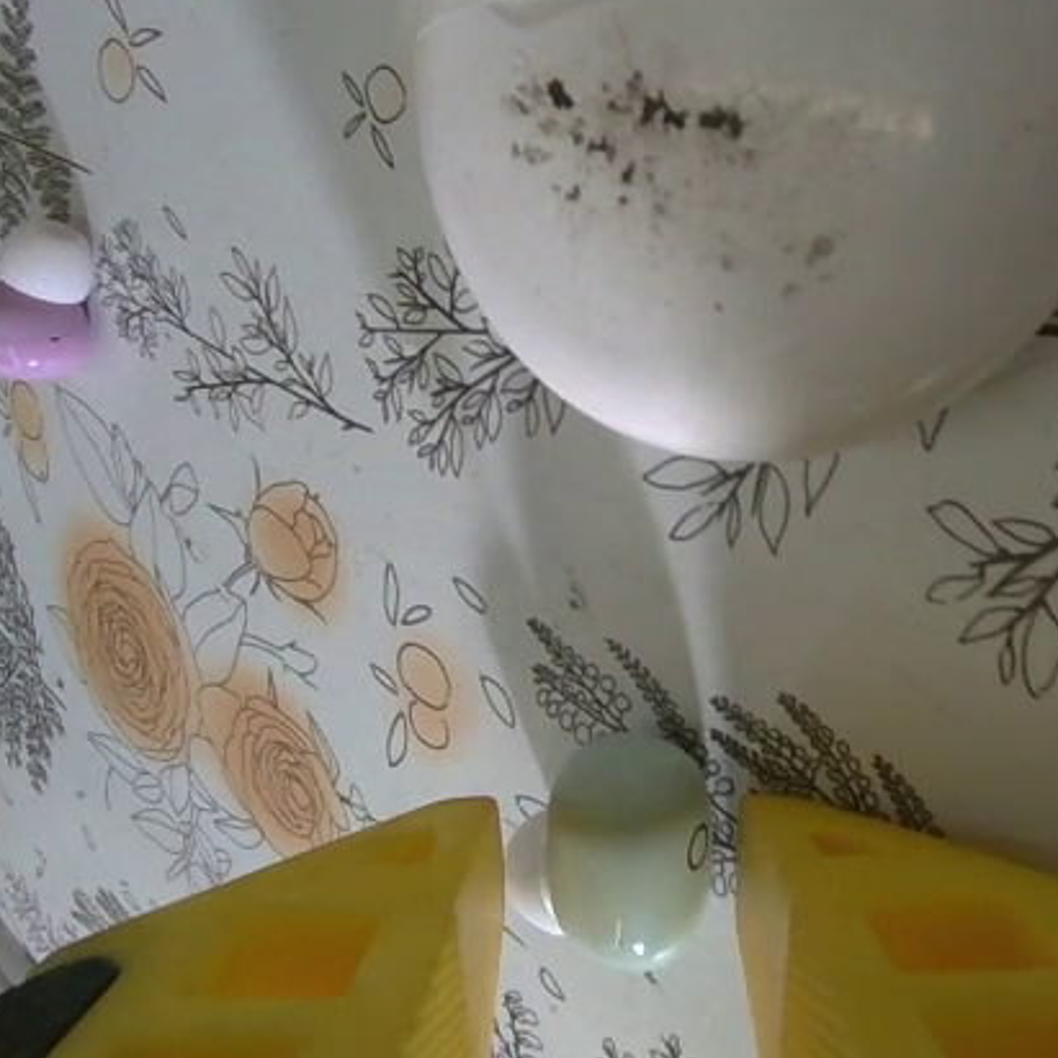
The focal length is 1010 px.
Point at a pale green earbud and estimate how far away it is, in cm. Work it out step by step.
Position in the image: (624, 853)
Endpoints: (565, 935), (691, 759)
Size in the image = sqrt((691 - 565)**2 + (935 - 759)**2) = 216 px
Real size ~ 2.0 cm
Distance from the camera = focal length * real size / size in the image = 1010 * 2.0 / 216 = 9.4 cm
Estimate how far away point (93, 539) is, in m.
0.163
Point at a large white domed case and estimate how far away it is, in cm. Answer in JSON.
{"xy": [783, 127], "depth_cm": 5.4}
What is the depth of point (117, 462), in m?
0.152
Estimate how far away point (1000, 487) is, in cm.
7.2
